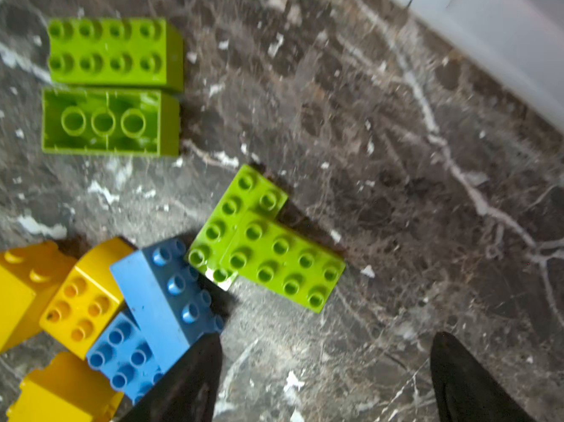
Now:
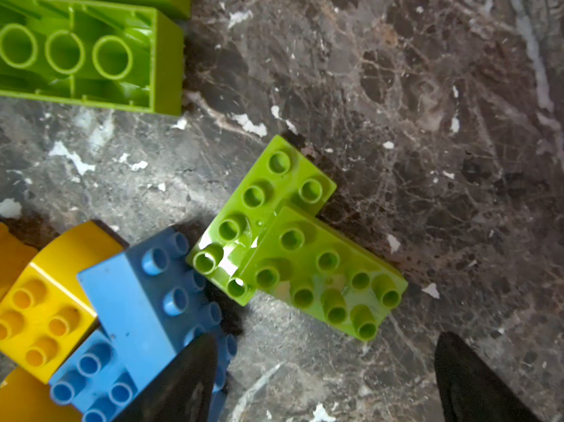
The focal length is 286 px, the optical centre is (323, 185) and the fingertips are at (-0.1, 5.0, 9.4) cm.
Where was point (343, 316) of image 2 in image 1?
[295, 290]
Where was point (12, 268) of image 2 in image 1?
[62, 271]
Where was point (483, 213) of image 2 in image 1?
[399, 209]
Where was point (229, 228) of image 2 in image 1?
[213, 232]
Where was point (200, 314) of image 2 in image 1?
[195, 297]
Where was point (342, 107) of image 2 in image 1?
[290, 141]
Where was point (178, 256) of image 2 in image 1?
[178, 255]
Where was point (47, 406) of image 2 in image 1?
[84, 373]
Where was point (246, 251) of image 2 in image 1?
[223, 245]
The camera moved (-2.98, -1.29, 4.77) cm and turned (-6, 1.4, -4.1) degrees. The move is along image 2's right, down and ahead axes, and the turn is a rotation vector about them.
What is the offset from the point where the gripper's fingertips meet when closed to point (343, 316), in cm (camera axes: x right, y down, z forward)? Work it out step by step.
Match in image 1: (295, 290)
Lens distortion: small
With the camera's turn undone = (295, 290) rotated by (6, -1.4, 4.1) degrees = (283, 255)
Disparity in y = 255 - 316 = -61 px
Pixels from centre = 255 - 185 = 70 px
Depth = (focal length · move down - pixels from centre · move ahead) / disparity = (286 · (-1.29) - 70 · 4.77) / (-61) = (-368.94 - 333.9) / (-61) = -702.84 / (-61) = 11.5 cm
Right of the camera ≈ 0.8 cm
Down from the camera ≈ 4.9 cm
From the fingertips = (right, down, depth) - fingertips = (0.8, 4.9, 11.5) - (-0.1, 5.0, 9.4) = (0.9, -0.1, 2.1) cm
Would the fingertips close on that exact spot? no
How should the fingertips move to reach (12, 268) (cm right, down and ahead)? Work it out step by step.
Match in image 1: (62, 271)
Lens distortion: small
With the camera's turn undone = (62, 271) rotated by (6, -1.4, 4.1) degrees = (51, 222)
Disparity in y = 222 - 268 = -46 px
Pixels from centre = 222 - 185 = 37 px
Depth = (focal length · move down - pixels from centre · move ahead) / disparity = (286 · (-1.29) - 37 · 4.77) / (-46) = (-368.94 - 176.49) / (-46) = -545.43 / (-46) = 11.9 cm
Right of the camera ≈ -13.0 cm
Down from the camera ≈ 3.2 cm
From the fingertips = (right, down, depth) - fingertips = (-13.0, 3.2, 11.9) - (-0.1, 5.0, 9.4) = (-12.9, -1.8, 2.5) cm
Would the fingertips close on that exact spot? no
